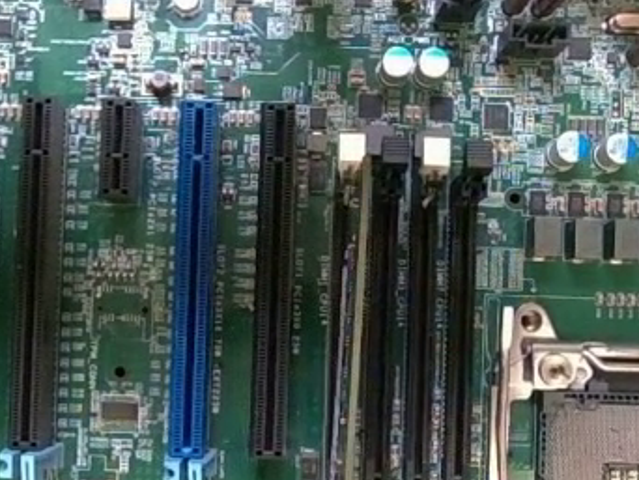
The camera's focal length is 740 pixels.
From point (96, 221), how far is point (406, 206) (inches)?
approximately 3.2 inches
If I drew a straight line from point (305, 165) to point (593, 301), how long would it be (inches)?
approximately 3.3 inches
Do you have the ram in sight?
yes
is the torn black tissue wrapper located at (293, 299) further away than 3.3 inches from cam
There isn't a torn black tissue wrapper in this view.
Say the depth of the green motherboard located at (113, 344). Answer in inches.
approximately 7.5 inches
